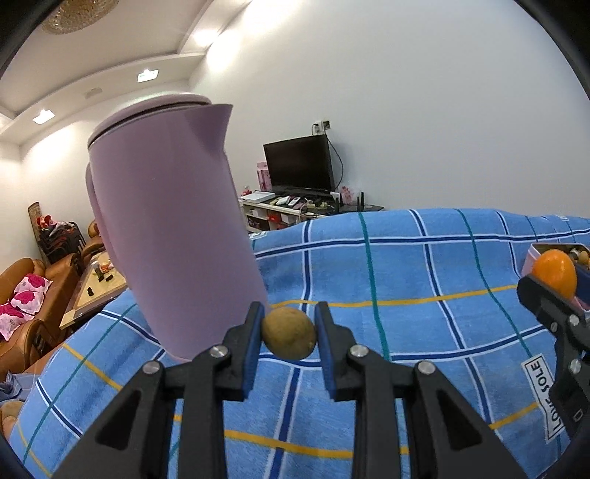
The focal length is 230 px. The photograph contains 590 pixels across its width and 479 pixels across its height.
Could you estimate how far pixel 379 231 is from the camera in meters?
0.273

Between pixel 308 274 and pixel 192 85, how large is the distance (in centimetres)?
456.4

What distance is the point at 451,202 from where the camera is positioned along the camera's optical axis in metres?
1.087

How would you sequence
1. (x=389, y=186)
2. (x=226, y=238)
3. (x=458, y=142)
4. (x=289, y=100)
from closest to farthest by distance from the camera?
(x=226, y=238), (x=458, y=142), (x=389, y=186), (x=289, y=100)

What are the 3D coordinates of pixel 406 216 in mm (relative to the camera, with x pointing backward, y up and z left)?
(-279, 49, -162)

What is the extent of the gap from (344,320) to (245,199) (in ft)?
7.106

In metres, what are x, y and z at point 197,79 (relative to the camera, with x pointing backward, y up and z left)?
(-2.831, 3.008, 1.600)

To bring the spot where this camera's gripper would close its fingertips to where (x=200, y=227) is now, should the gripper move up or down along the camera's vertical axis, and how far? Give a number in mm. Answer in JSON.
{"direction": "up", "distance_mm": 53}

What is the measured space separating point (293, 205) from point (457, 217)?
5.191 ft

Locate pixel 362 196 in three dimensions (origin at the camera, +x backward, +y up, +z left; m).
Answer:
(-1.444, 0.379, -0.501)

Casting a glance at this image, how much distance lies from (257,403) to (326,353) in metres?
0.110

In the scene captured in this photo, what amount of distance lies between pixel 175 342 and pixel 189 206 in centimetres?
12.5

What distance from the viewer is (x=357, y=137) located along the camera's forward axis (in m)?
1.416

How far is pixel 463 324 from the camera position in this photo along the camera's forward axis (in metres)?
0.170

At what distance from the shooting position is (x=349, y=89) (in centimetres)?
125.4

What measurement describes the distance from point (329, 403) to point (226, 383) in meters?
0.114

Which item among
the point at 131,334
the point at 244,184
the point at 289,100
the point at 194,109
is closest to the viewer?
the point at 194,109

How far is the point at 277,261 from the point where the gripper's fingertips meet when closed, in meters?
0.169

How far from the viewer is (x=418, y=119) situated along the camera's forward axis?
1.015m

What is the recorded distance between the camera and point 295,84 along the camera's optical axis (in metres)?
1.565

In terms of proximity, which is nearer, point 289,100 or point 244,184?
point 289,100

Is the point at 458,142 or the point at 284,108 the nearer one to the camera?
the point at 458,142

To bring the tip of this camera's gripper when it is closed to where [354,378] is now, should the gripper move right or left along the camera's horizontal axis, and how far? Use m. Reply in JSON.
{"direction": "right", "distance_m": 0.024}

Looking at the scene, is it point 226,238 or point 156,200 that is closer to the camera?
point 156,200

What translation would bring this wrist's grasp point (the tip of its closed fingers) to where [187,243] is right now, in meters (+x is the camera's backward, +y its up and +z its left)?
(-0.020, 0.041, 0.072)

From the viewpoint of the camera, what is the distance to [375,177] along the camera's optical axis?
1447 mm

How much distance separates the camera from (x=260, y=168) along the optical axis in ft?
7.432
